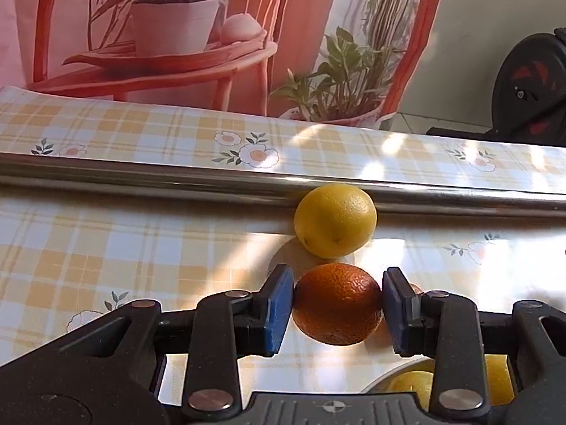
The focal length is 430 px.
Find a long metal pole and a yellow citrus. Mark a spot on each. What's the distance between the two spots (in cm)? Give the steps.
Long metal pole: at (136, 181), depth ≈ 30.3 cm
Yellow citrus: at (335, 219), depth ≈ 29.1 cm
Difference across the image ≈ 15.5 cm
Depth difference = 30.3 − 29.1 = 1.2 cm
Total distance = √(difference across the image² + depth difference²) = √(15.5² + 1.2²) = 15.5 cm
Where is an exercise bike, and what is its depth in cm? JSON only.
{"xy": [552, 96], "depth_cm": 118.5}
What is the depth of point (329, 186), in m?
0.308
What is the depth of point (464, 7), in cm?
138.1
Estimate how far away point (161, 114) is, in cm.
42.1
